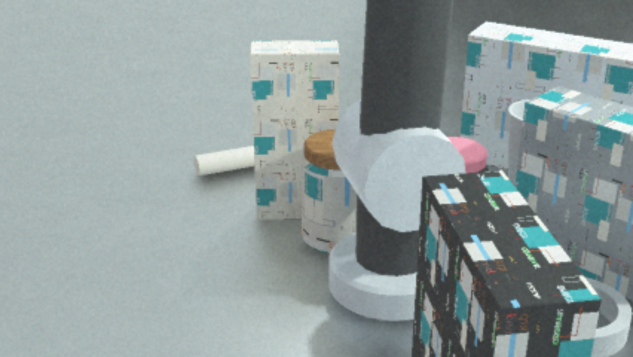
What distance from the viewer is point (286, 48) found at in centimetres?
89.7

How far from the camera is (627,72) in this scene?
37.73 inches

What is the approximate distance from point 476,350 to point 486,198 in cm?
11.3

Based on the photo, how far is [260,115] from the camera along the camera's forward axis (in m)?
0.911

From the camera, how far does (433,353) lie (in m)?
0.622

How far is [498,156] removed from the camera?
107.7 cm

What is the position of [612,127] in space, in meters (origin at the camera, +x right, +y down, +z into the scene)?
(0.266, -0.046, 0.783)

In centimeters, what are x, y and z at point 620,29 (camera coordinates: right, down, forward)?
(55.5, -27.2, 160.0)

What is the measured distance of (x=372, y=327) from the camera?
0.786 meters

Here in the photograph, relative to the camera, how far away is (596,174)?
0.806 m

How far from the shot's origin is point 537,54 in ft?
3.287

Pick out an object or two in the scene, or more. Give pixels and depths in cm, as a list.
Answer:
- box [289,116]: 91.2 cm
